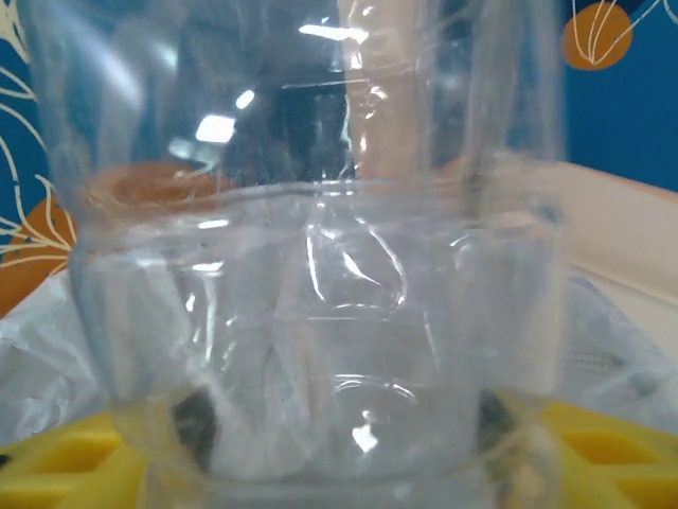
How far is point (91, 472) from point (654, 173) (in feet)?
1.731

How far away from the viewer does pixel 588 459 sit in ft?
0.227

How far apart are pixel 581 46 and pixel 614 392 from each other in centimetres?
38.8

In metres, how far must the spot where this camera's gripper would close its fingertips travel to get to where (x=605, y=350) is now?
0.110

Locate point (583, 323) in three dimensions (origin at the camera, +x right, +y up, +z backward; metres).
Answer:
(0.093, -0.027, -0.158)

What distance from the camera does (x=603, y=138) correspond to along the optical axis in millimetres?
439

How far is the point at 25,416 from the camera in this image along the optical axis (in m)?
0.175

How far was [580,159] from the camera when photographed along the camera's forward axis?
468mm

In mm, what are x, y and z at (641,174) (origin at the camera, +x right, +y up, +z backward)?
(318, 84, -435)

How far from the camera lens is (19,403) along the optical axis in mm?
172

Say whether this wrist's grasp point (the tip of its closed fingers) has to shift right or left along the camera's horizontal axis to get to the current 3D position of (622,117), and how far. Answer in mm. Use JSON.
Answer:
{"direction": "right", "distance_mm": 284}

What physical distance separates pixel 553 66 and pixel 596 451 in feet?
1.515

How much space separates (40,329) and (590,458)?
7.93 inches

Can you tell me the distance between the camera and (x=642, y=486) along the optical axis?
0.186 ft

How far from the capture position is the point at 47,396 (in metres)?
0.182

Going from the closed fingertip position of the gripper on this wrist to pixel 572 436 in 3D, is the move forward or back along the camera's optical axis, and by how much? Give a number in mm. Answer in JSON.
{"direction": "back", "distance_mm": 26}

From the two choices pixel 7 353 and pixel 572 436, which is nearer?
pixel 572 436

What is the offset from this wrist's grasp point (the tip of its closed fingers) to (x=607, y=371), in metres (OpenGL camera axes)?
(0.094, -0.007, -0.054)

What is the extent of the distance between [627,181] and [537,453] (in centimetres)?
48.3

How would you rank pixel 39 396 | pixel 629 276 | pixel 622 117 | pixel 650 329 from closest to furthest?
1. pixel 39 396
2. pixel 622 117
3. pixel 650 329
4. pixel 629 276

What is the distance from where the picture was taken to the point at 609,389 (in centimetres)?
14.7

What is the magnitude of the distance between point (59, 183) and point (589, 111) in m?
0.475

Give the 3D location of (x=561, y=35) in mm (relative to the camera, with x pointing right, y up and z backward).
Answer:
(221, 217, -410)

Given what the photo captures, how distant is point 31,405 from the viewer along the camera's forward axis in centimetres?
17.6

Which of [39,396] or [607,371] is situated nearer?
[607,371]

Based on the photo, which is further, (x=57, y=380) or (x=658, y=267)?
(x=658, y=267)

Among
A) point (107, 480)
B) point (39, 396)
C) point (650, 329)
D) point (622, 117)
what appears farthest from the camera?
point (650, 329)
